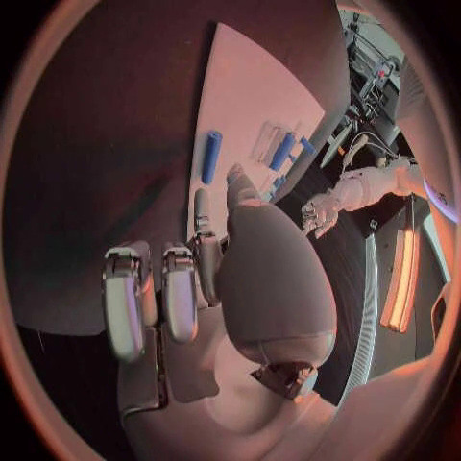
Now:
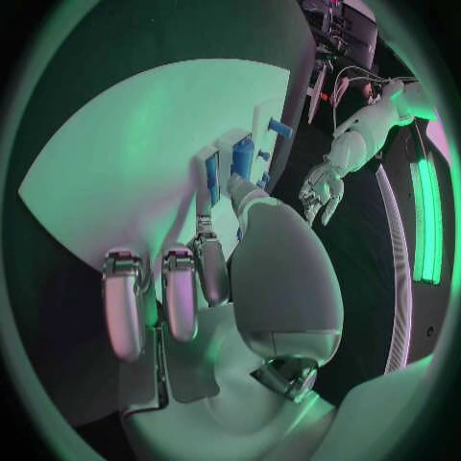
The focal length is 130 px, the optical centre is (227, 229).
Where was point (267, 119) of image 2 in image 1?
[301, 135]
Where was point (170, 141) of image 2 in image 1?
[264, 101]
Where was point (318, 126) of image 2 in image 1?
[326, 174]
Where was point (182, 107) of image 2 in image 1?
[276, 90]
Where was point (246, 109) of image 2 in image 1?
[294, 118]
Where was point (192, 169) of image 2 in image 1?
[261, 127]
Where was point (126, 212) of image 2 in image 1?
[229, 113]
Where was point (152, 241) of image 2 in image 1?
[222, 149]
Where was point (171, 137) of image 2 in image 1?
[265, 100]
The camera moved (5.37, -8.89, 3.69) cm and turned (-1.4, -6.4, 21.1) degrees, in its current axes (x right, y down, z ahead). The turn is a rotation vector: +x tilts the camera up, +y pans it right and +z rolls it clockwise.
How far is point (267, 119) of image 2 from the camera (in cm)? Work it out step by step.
Match in image 1: (301, 135)
Lens distortion: too large to triangulate
Depth ≈ 19.0 cm
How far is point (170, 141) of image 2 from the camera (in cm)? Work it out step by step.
Match in image 1: (264, 101)
Lens distortion: too large to triangulate
Depth ≈ 8.6 cm
